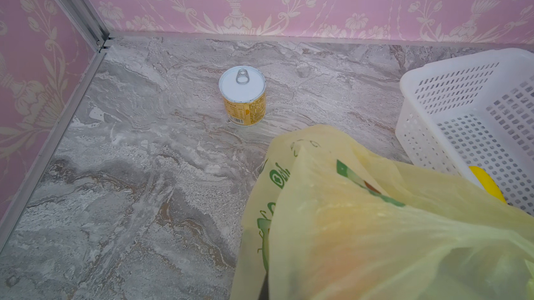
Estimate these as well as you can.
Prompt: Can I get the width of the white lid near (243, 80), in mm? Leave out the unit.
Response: 74

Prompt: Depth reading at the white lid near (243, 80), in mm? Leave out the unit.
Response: 352

